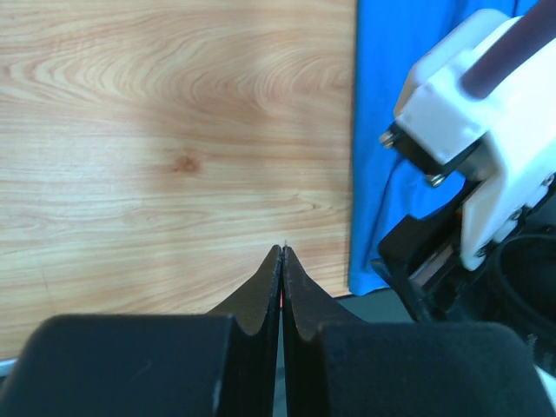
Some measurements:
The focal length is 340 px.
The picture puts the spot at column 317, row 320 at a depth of 7.4 cm.
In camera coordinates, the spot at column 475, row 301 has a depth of 13.1 cm.
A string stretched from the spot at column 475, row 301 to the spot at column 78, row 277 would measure 22.2 cm.
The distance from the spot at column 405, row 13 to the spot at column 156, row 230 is 24.7 cm.
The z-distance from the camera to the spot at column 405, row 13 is 26.1 cm.
